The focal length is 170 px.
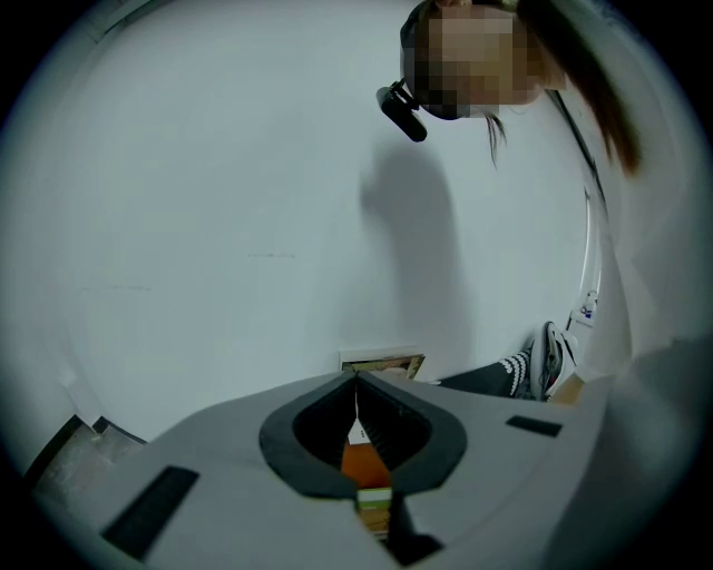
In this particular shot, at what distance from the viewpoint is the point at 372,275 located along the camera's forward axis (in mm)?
358

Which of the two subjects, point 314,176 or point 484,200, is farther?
point 484,200

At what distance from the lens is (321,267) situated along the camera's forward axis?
0.331 meters

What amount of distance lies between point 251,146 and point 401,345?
1.878 ft

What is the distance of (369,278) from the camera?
358 millimetres

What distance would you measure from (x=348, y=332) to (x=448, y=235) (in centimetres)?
33.8

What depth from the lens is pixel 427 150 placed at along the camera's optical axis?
0.323 meters

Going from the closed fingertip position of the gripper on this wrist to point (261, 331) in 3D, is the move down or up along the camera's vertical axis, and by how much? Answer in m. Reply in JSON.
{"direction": "down", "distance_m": 0.046}

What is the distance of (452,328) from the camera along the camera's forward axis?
448 mm

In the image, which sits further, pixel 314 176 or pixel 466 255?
pixel 466 255

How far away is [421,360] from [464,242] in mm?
330

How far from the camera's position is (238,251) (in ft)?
0.945

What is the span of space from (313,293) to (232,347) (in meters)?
0.237

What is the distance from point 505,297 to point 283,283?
0.696 m

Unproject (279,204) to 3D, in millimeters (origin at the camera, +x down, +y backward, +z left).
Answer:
(-157, -287, 150)

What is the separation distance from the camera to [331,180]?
29.8cm

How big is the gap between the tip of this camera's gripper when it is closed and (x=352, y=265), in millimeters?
253

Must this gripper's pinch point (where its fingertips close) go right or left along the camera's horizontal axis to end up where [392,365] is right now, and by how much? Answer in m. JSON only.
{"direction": "right", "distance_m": 0.079}

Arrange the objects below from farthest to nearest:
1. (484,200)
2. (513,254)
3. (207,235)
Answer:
(513,254) → (484,200) → (207,235)

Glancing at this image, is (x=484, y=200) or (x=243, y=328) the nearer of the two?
(x=243, y=328)

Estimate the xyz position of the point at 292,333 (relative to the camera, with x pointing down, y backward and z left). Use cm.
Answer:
(10.5, -34.7, 14.2)

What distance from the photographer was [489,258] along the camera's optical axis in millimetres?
429

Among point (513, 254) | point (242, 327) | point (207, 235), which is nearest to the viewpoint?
point (207, 235)

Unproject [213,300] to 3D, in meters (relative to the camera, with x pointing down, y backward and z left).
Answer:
(0.030, -0.294, 0.307)

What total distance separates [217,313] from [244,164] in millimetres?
315

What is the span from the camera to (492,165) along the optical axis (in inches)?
14.53

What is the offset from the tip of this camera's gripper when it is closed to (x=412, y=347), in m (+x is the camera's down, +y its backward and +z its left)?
(0.115, -0.317, -0.141)
